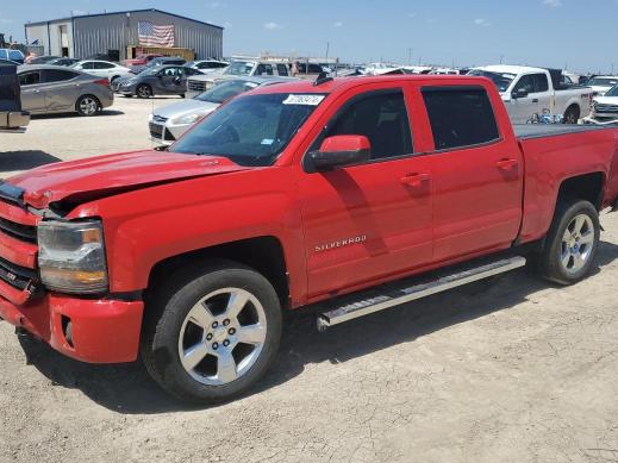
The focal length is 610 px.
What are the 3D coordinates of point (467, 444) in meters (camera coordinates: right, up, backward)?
(0.82, -1.10, -3.14)

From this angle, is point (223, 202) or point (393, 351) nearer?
point (223, 202)

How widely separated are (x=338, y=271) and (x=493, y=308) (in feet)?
5.94

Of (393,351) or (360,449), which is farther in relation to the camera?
(393,351)

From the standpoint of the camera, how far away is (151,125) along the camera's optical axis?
1225 cm

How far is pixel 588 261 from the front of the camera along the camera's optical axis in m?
5.67

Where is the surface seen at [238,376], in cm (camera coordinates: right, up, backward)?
(-41, -85, -356)

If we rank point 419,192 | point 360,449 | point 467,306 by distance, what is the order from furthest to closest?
1. point 467,306
2. point 419,192
3. point 360,449

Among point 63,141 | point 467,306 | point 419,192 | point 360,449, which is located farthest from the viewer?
point 63,141

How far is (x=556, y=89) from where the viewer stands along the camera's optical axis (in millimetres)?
17036

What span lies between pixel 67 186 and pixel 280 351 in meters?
1.80

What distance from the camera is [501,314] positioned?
488 centimetres

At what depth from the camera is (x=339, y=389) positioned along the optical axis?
3.70m

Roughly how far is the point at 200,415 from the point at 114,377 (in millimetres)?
739

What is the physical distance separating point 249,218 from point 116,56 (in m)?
56.0

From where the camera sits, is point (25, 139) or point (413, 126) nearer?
point (413, 126)

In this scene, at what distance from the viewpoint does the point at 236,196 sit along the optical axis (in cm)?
339

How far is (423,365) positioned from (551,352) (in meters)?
0.95

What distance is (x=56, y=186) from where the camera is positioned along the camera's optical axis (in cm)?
329

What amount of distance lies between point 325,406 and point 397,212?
1.34 m

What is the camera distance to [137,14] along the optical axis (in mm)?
57426

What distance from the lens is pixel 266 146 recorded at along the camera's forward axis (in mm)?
3908

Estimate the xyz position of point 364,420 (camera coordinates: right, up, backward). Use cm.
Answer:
(31, -104, -336)
